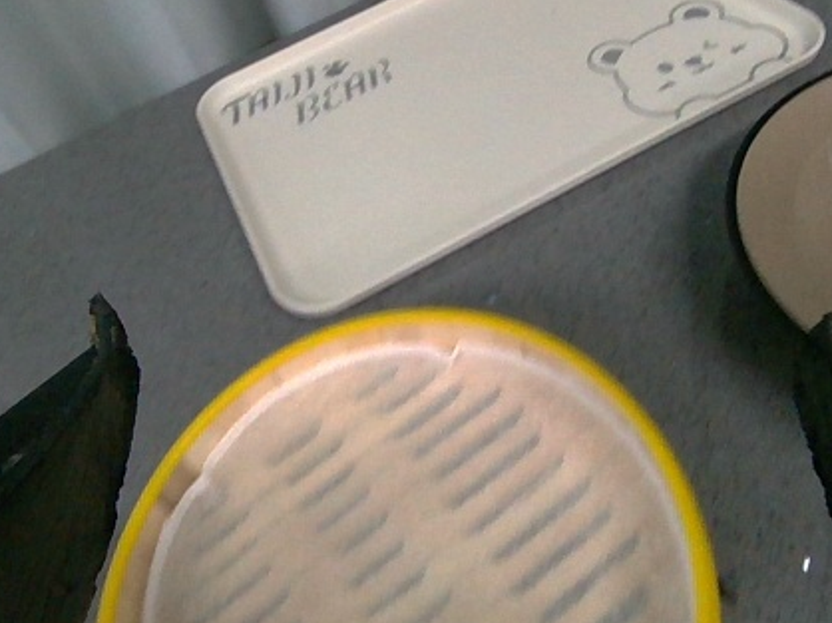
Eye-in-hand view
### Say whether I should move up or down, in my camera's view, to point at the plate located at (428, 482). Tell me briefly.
Down, as the camera sees it.

